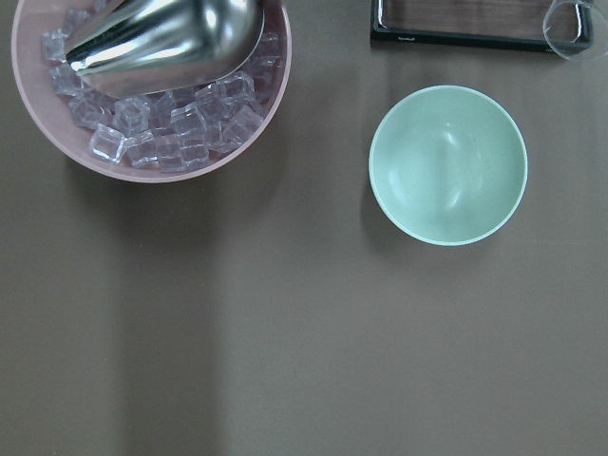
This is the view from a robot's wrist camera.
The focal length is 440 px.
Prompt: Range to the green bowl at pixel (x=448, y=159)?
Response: 41.8 centimetres

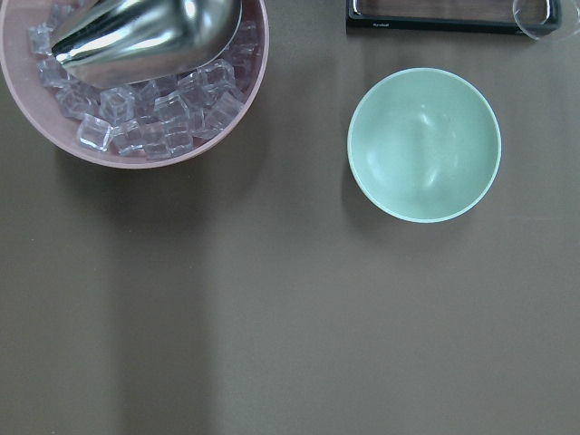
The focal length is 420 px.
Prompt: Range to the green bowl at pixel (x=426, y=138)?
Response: 41.3 centimetres

